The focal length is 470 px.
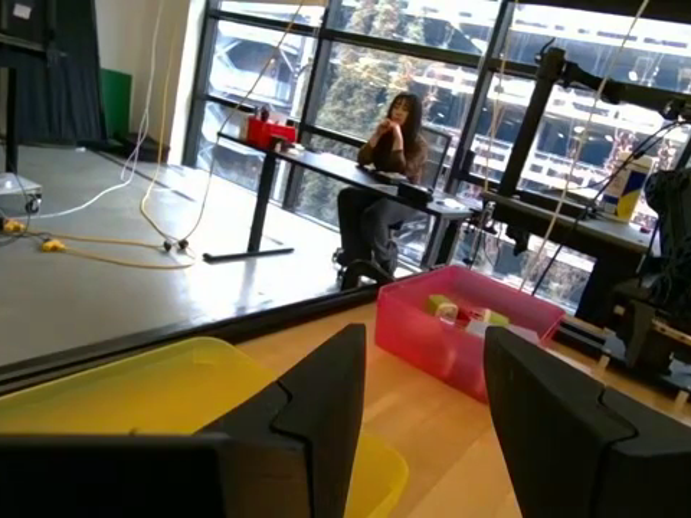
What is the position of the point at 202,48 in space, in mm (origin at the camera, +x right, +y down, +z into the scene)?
(-1415, -2097, 4746)

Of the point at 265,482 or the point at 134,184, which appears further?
the point at 134,184

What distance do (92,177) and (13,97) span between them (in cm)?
106.9

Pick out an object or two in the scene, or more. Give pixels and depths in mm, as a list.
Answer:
- person (390,164): 2586 mm

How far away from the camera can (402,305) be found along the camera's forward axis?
0.524 m

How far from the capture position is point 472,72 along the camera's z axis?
11.156 feet

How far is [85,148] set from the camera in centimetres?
477.7

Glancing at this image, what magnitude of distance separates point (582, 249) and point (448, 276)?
0.543 metres

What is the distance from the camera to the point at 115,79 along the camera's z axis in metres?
4.645

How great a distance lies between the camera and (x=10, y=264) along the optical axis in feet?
7.705

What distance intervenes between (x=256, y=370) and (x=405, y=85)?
3713 mm

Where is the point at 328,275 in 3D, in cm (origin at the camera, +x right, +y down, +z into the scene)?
(-10.8, 11.5, 324.9)

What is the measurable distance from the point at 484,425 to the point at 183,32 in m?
5.015

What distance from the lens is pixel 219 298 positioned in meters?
2.523

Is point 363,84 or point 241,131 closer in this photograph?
point 241,131

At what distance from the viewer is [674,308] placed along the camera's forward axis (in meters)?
0.558

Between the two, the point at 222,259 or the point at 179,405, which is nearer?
the point at 179,405

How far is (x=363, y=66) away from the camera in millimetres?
3888
